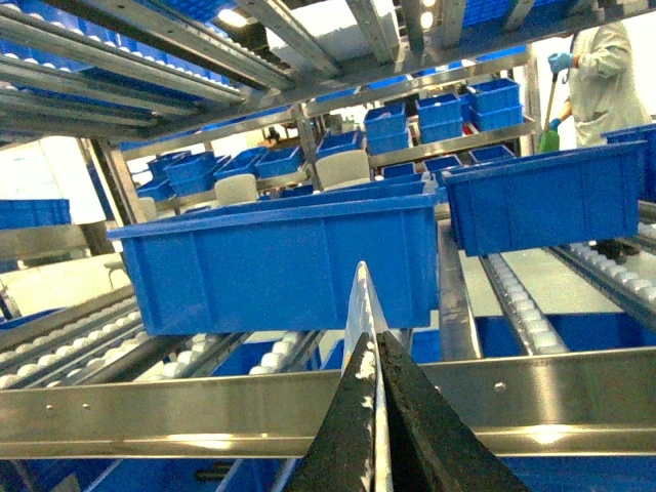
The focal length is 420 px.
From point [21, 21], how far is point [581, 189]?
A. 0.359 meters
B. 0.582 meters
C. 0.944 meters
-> C
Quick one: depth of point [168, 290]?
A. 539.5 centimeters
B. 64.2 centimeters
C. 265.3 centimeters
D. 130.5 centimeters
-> B
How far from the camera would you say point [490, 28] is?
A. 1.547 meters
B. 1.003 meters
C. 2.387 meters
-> B
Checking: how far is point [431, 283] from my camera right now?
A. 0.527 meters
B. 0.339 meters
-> A
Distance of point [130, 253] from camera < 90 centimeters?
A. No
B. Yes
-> B
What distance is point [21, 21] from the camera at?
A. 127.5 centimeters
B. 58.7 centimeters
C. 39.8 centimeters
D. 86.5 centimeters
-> B
